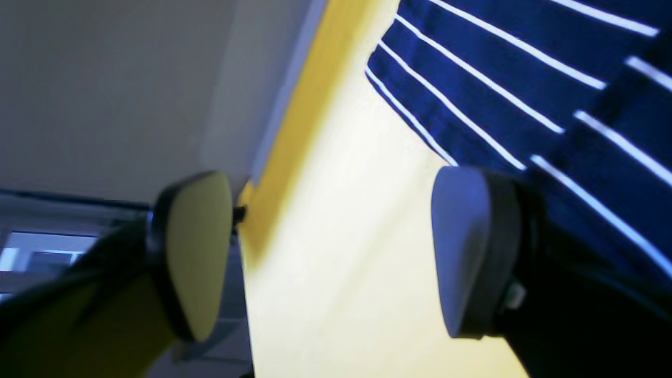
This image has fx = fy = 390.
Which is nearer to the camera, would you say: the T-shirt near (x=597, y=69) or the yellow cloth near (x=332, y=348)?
T-shirt
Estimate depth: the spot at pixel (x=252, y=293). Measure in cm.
56.3
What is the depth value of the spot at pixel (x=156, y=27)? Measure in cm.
52.6
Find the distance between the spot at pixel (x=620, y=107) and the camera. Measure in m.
0.169
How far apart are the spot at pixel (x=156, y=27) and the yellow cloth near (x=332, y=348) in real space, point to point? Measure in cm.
46.3
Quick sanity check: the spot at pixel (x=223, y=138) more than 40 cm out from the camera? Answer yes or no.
yes
